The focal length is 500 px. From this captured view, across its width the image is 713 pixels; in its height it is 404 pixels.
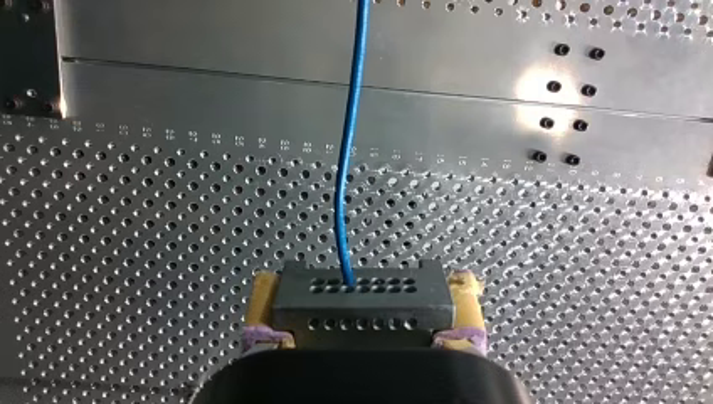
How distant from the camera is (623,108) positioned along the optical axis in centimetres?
44.8

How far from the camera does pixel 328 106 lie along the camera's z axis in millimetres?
443

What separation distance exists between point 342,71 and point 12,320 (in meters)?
0.402

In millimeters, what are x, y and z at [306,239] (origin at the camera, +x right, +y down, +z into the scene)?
(-49, 22, 480)

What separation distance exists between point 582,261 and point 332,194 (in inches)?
9.90

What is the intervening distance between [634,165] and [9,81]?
0.552m

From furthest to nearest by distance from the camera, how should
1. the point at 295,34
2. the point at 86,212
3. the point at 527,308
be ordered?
the point at 527,308 > the point at 86,212 > the point at 295,34

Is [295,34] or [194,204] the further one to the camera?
[194,204]

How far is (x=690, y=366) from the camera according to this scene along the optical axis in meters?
0.532

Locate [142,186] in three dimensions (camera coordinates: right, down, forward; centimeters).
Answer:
(-19.6, -2.7, 46.1)

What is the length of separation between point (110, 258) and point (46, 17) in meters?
0.214

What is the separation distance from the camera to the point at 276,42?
0.426 meters

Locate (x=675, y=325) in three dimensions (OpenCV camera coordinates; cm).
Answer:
(32.2, 11.1, 51.7)

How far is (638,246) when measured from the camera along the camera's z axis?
491 millimetres

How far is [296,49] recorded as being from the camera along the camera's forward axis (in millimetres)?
428

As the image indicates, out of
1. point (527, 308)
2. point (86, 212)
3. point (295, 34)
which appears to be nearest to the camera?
point (295, 34)

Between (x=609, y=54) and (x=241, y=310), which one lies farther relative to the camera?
(x=241, y=310)

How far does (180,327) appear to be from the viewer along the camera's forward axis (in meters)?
0.502

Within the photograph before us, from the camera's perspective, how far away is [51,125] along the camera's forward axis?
44.3 centimetres

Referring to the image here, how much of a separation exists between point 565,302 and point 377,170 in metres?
0.232

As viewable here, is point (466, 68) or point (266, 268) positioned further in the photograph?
point (266, 268)

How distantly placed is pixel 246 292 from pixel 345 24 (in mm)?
263

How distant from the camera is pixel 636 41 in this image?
430 millimetres
